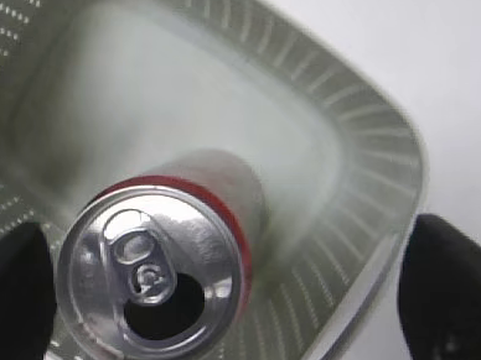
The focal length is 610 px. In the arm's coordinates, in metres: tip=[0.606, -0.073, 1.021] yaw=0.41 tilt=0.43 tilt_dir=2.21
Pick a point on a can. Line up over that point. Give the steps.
Can: pixel (159, 277)
Spot straight below the gripper: (242, 232)
Error right in the picture ~ -0.023 m
Error up in the picture ~ -0.012 m
Picture right, in the arm's axes = (cos(yaw), sin(yaw)) = (cos(0.41), sin(0.41)) = (0.917, 0.399)
Picture up, in the arm's axes = (-sin(yaw), cos(yaw)) = (-0.399, 0.917)
Move = error right * picture right + error up * picture up = -0.023 * (0.917, 0.399) + (-0.012) * (-0.399, 0.917) = (-0.016, -0.020) m
Target = tip + move = (0.606, -0.073) + (-0.016, -0.020) = (0.590, -0.093) m
Length of the move = sqrt((-0.016)**2 + (-0.020)**2) = 0.026 m
Already lined up (within 0.02 m)? 0.026 >= 0.02, so no
